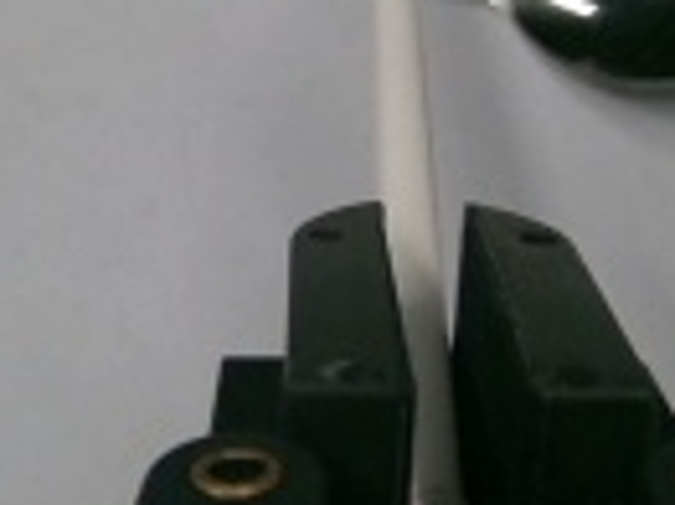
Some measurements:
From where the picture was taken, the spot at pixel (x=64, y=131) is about 18.0 cm away.
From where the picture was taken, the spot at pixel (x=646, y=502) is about 6.6 cm away.
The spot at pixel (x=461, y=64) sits 18.1 cm from the camera.
